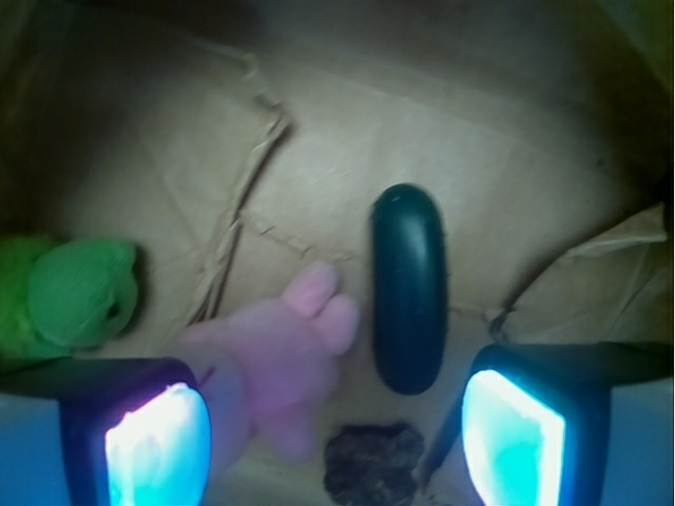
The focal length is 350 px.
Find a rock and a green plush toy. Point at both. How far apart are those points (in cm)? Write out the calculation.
Rock: at (372, 462), depth ~ 12.3 cm
Green plush toy: at (64, 296), depth ~ 10.3 cm
Offset in the image plane ~ 11.6 cm
Depth offset = 12.3 - 10.3 = 2.0 cm
Distance = sqrt(offset in the image plane**2 + depth offset**2) = sqrt(11.6**2 + 2.0**2) = 11.8 cm
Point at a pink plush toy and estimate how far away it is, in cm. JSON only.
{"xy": [275, 369], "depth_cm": 10.2}
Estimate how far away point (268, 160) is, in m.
0.13
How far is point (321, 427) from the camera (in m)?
0.14
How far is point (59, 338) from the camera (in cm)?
10.6
